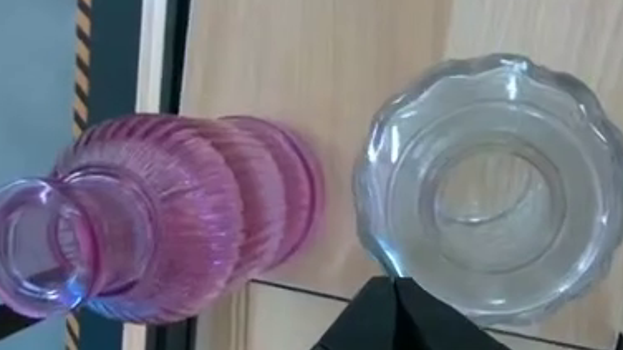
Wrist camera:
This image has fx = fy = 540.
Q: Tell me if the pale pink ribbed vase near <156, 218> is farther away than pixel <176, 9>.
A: No.
